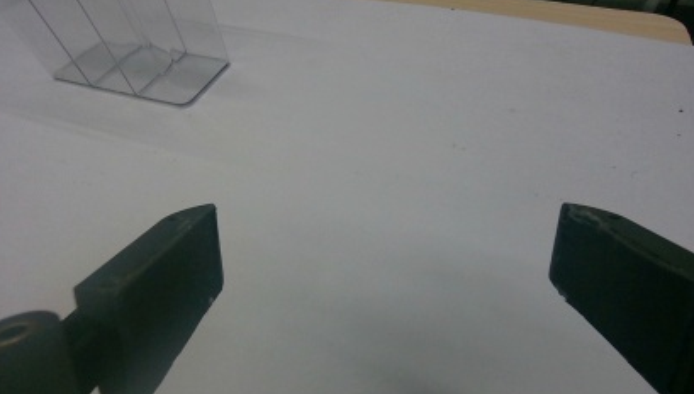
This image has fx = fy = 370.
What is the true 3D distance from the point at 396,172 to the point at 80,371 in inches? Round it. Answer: 7
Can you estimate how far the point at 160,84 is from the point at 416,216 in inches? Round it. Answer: 8
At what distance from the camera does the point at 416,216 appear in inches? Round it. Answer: 7
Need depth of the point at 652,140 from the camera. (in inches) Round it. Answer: 8
